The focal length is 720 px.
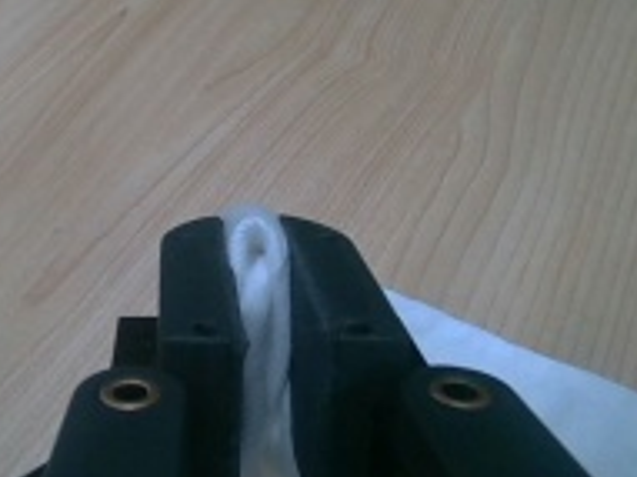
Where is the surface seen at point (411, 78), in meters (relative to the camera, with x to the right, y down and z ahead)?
(0.037, -0.066, 0.311)

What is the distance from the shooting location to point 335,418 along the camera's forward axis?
7.9cm

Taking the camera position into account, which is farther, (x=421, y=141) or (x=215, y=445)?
(x=421, y=141)

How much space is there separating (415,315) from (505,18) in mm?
167

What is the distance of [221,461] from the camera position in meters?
0.077

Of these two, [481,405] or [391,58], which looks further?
[391,58]

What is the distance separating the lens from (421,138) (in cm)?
29.2

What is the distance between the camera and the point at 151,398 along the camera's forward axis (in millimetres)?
69

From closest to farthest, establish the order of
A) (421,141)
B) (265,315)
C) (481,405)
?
(481,405), (265,315), (421,141)

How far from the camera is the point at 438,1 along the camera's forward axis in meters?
0.344

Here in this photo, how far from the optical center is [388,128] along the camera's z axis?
0.292 m

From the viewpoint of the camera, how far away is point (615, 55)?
0.337m

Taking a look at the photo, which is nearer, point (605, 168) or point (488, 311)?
point (488, 311)

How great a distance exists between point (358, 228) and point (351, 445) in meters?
0.183

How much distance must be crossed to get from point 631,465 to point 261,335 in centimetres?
16.9

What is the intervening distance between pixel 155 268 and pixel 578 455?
0.138 meters

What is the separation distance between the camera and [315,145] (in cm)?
28.1

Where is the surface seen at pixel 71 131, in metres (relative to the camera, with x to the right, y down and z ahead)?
(-0.095, -0.041, 0.267)

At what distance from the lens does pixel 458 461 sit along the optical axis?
0.064 meters

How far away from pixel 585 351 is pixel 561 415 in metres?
0.026

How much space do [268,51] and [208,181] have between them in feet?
0.253

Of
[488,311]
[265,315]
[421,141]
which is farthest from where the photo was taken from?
[421,141]

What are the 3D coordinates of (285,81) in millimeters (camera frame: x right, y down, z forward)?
(-14, -64, 300)
